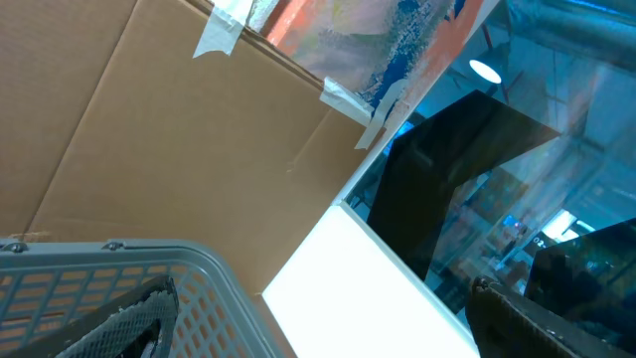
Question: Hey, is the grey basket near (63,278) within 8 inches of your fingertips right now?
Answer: nope

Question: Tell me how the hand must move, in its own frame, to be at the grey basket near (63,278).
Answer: 12.5 inches left, 8.3 inches down and 8.9 inches forward

